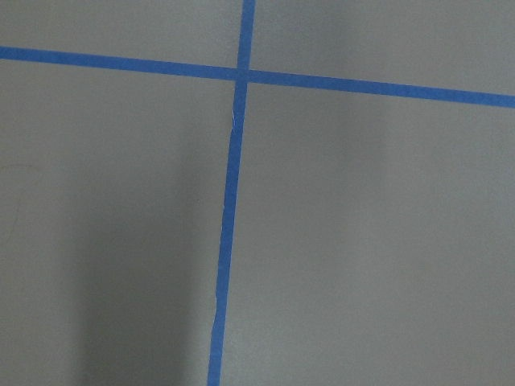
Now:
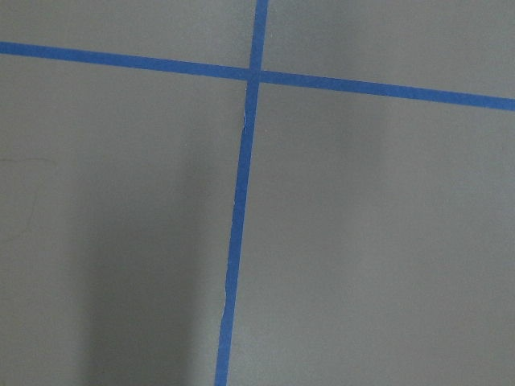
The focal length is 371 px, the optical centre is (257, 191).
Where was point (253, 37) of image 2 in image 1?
[240, 35]
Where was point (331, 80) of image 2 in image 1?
[322, 79]
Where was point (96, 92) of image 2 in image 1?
[80, 95]
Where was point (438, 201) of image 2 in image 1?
[433, 202]
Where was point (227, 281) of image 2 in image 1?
[217, 286]
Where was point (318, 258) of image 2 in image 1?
[310, 262]
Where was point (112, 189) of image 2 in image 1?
[98, 194]
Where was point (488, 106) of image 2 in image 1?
[484, 103]
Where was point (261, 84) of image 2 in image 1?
[249, 83]
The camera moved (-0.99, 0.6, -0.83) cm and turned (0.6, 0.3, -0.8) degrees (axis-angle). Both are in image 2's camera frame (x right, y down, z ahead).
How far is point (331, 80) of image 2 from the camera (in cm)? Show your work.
Match in image 1: (322, 79)
Lens distortion: small
Without the rotation = (322, 79) rotated by (-0.6, -0.3, 0.8) degrees = (321, 84)
Parallax in x = 321 - 331 = -10 px
Pixels from centre = 321 - 257 = 64 px
Depth = (focal length * move right - pixels from centre * move ahead) / parallax = (371 * (-0.99) - 64 * (-0.83)) / (-10) = (-367.29 - (-53.12)) / (-10) = -314.17 / (-10) = 31.4 cm
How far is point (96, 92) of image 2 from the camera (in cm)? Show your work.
Match in image 1: (80, 95)
Lens distortion: small
Without the rotation = (80, 95) rotated by (-0.6, -0.3, 0.8) degrees = (79, 96)
Parallax in x = 79 - 96 = -17 px
Pixels from centre = 79 - 257 = -178 px
Depth = (focal length * move right - pixels from centre * move ahead) / parallax = (371 * (-0.99) - (-178) * (-0.83)) / (-17) = (-367.29 - 147.74) / (-17) = -515.03 / (-17) = 30.3 cm
